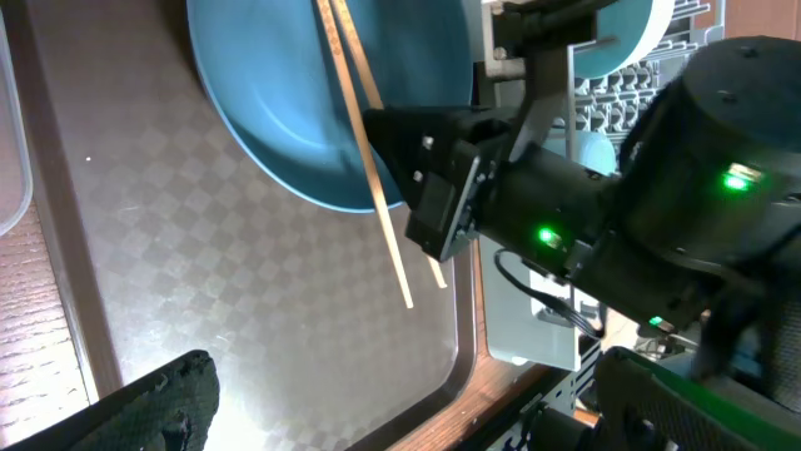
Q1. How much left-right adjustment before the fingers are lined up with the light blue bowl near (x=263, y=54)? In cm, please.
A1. 8.7 centimetres to the left

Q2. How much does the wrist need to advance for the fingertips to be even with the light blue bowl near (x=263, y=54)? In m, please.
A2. approx. 0.204 metres

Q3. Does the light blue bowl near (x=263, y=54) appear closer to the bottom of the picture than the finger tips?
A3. no

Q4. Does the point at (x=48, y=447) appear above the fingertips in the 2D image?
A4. no

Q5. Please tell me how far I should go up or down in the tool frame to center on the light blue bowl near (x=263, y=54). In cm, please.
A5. 5.7 centimetres up

